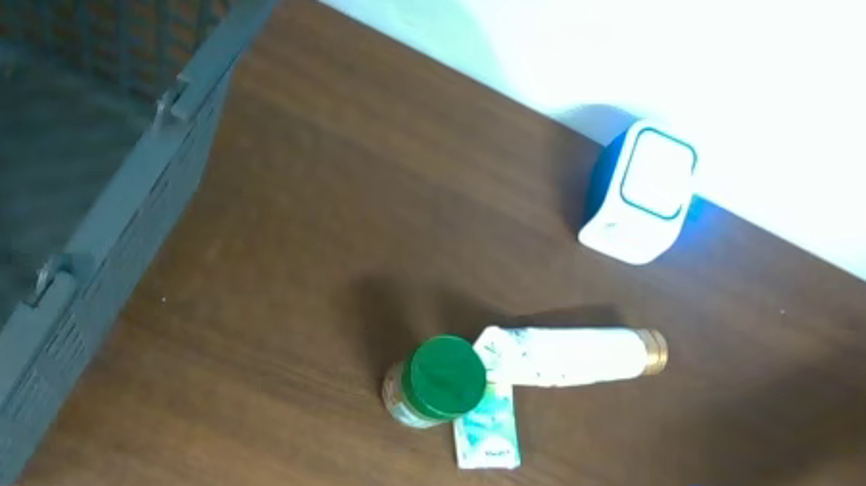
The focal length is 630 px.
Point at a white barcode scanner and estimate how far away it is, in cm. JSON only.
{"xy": [640, 193], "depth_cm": 63.8}
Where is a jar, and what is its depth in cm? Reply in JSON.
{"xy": [434, 383], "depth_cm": 50.0}
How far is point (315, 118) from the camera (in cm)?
64.3
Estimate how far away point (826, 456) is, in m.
0.686
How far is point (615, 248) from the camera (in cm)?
67.6
